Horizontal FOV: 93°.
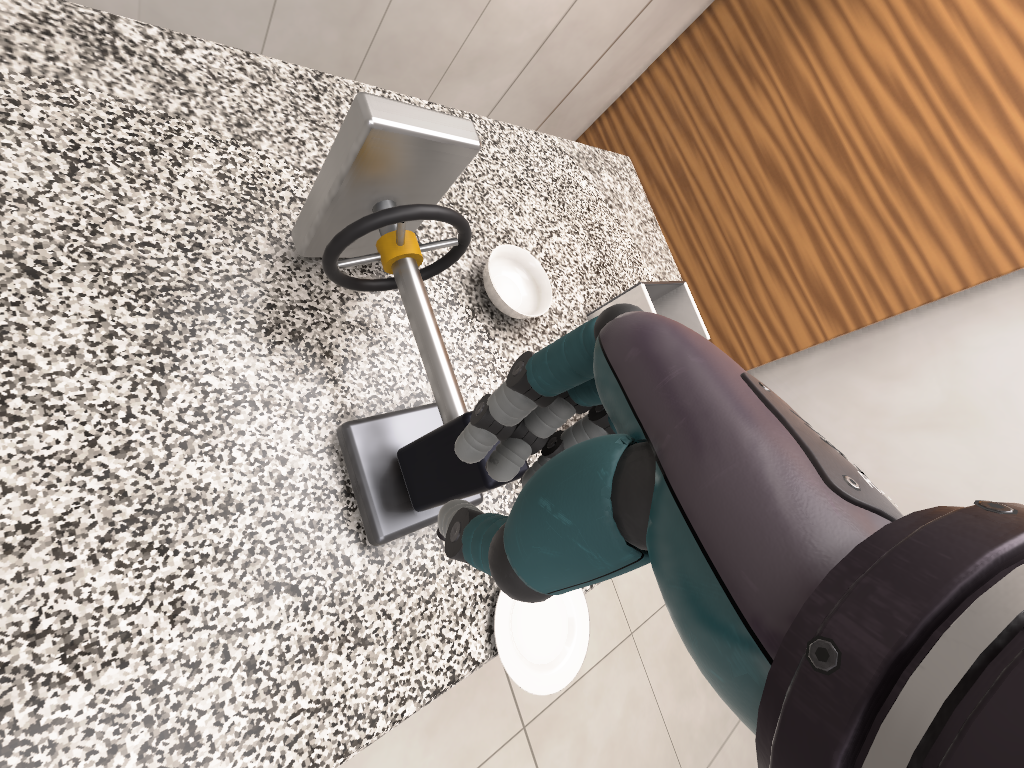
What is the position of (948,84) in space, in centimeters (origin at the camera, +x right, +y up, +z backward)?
(130.9, 89.8, -146.2)

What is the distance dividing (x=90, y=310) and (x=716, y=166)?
2.117 metres

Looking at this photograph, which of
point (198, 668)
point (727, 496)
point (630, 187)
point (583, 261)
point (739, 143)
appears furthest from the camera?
point (739, 143)

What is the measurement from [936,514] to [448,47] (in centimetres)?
202.5

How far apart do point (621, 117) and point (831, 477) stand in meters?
2.556

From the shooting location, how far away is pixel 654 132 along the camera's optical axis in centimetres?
215.6

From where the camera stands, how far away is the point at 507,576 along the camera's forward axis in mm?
124

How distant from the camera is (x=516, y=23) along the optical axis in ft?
5.538

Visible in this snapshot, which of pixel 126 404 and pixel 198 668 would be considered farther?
pixel 126 404

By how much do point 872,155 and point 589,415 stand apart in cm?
199.1

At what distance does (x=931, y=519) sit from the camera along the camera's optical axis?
0.214ft

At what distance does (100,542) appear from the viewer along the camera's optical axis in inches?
17.07

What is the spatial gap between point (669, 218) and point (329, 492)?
2033 millimetres

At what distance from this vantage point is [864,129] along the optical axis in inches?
63.86

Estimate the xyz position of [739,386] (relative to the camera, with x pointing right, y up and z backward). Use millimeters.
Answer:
(47, -1, -101)

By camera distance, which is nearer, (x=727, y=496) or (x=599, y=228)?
(x=727, y=496)

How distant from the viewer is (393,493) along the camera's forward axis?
0.576 meters

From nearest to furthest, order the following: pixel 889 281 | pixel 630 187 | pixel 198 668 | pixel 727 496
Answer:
pixel 727 496
pixel 198 668
pixel 630 187
pixel 889 281

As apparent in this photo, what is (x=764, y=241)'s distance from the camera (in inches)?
74.71

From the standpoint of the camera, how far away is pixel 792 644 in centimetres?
6.3

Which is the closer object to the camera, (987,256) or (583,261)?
(583,261)

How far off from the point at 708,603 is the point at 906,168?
2.062 meters

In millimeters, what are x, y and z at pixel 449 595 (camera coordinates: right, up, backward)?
(-78, -266, -612)
